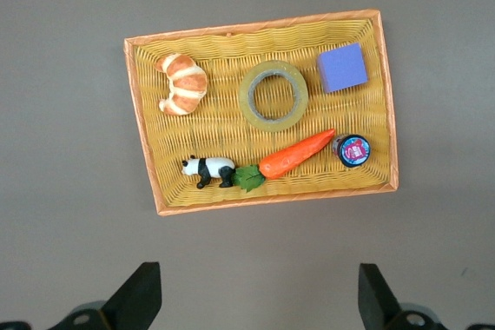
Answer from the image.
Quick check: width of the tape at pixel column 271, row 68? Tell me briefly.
I'd estimate 10.8 cm.
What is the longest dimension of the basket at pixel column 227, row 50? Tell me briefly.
Around 39.7 cm, longest side.
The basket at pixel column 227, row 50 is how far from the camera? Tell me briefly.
Depth: 55.3 cm.
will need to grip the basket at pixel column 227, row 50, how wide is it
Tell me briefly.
The basket at pixel column 227, row 50: about 27.7 cm.
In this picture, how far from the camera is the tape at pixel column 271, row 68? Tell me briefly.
Its depth is about 52.2 cm.
